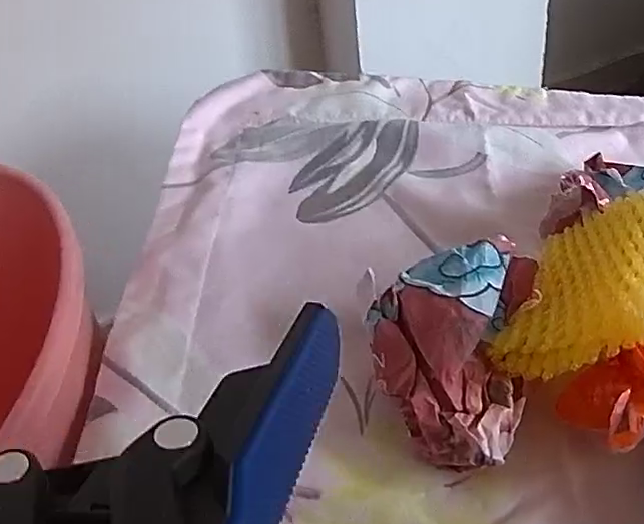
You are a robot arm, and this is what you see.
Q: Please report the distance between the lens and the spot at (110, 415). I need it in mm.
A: The camera is 224 millimetres from the spot at (110, 415).
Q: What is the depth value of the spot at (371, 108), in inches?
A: It's about 13.6 inches away.
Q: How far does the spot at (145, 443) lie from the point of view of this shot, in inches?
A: 3.4 inches, roughly.
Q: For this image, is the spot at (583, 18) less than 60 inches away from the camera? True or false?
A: True
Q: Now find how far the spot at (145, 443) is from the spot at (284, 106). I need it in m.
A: It comes to 0.296 metres.
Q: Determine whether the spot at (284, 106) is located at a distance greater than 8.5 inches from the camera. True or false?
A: True
